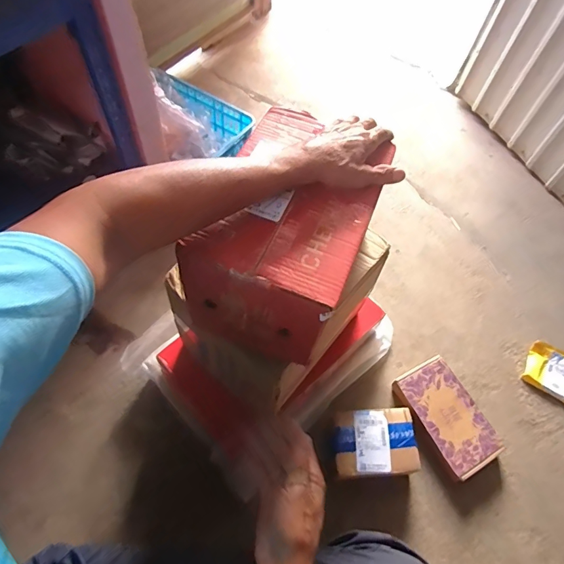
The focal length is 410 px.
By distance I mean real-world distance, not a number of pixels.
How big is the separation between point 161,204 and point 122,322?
0.804 meters

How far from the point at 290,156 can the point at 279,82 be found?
50.28 inches

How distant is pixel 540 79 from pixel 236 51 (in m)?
1.142

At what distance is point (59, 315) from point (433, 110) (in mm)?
1686

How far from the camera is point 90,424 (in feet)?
3.142

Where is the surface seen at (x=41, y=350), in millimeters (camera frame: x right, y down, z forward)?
(-155, 45, 275)

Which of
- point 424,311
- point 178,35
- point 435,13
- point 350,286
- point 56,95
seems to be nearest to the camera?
point 350,286

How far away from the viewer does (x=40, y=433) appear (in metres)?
0.943

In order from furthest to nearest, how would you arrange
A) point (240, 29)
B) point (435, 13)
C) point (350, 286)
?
point (435, 13)
point (240, 29)
point (350, 286)

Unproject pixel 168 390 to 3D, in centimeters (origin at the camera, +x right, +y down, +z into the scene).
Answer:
(-24.7, 23.8, 91.5)

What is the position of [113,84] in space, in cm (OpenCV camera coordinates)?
(-35.6, -42.2, 89.4)

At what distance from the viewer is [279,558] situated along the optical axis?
1.287 ft

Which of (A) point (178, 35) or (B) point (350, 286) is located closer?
(B) point (350, 286)

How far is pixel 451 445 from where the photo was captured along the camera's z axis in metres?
0.929

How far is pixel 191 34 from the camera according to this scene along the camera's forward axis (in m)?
1.576

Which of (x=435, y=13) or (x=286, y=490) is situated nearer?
(x=286, y=490)

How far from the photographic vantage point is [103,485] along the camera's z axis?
899 mm

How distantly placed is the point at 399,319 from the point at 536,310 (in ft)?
1.466

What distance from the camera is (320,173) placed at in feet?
1.583

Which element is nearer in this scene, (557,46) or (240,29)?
(557,46)

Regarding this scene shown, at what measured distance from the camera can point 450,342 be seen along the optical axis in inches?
43.06

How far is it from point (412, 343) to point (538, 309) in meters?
0.450

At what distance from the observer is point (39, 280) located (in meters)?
0.275
